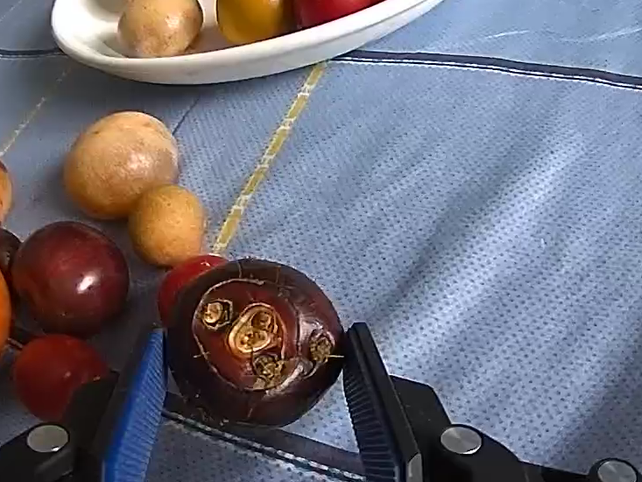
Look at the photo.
- Getting the blue cloth located at 635,199 to the chestnut located at 250,333 means moving it which way on screen, right or left?
- left
- Vertically in the image, from the blue cloth located at 635,199 to the chestnut located at 250,333: up or down?
- down
- Do you think the chestnut located at 250,333 is too wide for the gripper fingers if they open to 4.9 centimetres?
- no
